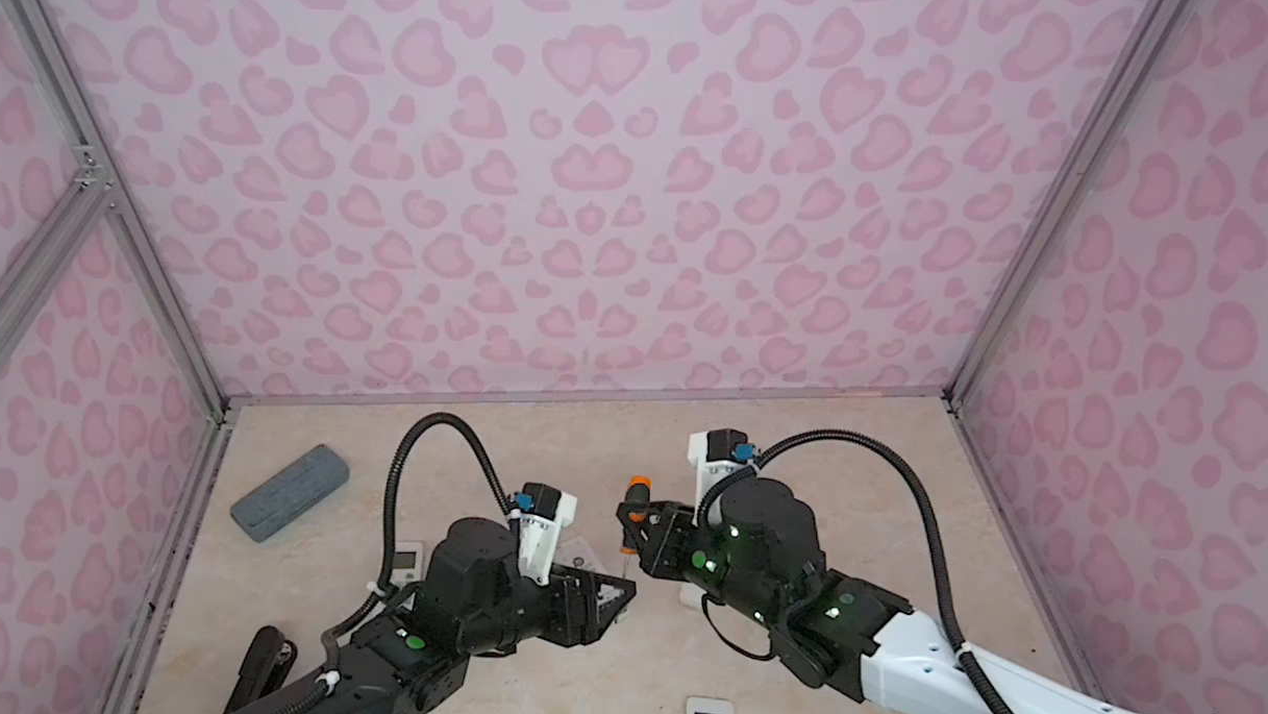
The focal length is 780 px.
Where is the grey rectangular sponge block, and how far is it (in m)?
(275, 501), 1.069 m
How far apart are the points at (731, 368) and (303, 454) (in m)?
0.67
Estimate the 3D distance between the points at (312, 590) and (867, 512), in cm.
77.1
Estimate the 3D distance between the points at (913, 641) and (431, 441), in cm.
78.6
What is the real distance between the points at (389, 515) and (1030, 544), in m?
0.94
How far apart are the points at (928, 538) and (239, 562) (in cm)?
83.4
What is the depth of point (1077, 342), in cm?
101.4
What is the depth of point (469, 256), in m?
1.07
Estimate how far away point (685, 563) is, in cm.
69.7
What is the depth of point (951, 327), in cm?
118.9
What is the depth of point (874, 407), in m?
1.23
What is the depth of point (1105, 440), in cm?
97.4
